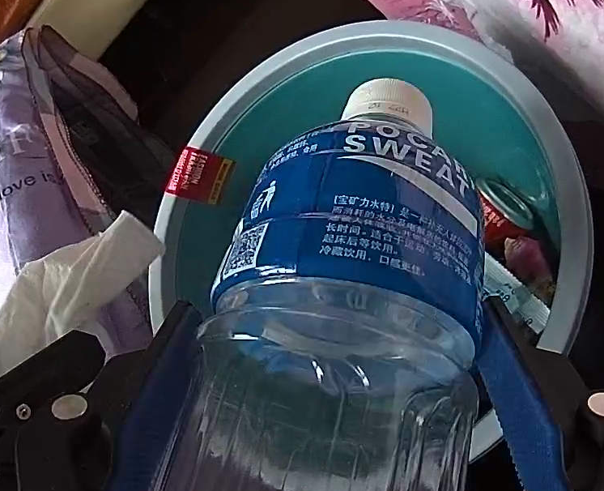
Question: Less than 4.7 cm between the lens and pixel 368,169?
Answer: no

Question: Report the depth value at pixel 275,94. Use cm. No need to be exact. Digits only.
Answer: 28

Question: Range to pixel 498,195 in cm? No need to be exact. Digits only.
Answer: 32

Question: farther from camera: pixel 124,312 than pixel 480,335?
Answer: yes

